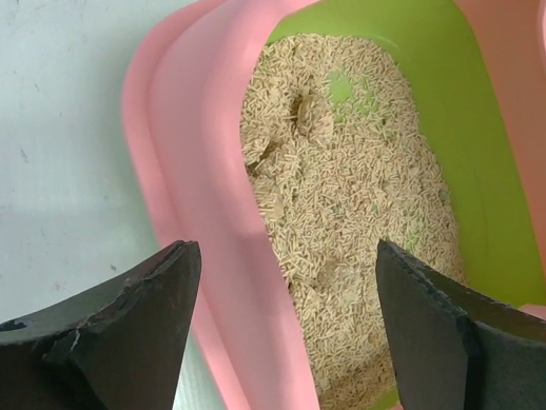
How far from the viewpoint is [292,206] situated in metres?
0.31

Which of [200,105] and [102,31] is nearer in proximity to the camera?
[200,105]

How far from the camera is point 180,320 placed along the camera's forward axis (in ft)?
0.42

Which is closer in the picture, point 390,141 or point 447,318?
point 447,318

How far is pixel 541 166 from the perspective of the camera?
0.29m

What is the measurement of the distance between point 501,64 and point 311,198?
169mm

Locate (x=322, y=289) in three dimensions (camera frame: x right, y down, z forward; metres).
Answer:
(0.036, 0.062, 0.303)

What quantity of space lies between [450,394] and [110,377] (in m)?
0.07

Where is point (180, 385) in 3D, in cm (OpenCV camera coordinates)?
(-6.6, 12.8, 29.7)

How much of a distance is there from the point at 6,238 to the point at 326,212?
0.22m

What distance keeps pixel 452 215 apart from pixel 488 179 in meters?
0.05

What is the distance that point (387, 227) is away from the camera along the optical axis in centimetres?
35.6

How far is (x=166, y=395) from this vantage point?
0.11 metres

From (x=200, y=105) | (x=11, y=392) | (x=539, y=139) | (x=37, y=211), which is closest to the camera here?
(x=11, y=392)

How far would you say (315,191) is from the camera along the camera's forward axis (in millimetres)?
323

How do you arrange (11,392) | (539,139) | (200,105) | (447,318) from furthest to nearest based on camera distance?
(539,139) > (200,105) > (447,318) > (11,392)

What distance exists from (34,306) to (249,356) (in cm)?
15.3

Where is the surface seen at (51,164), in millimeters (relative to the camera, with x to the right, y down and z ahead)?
(-142, -26, 268)

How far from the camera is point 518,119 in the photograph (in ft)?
0.98

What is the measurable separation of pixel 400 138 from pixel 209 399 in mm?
267

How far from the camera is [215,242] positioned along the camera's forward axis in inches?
7.36

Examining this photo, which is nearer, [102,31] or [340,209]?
[102,31]

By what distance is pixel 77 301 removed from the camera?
9.0 centimetres
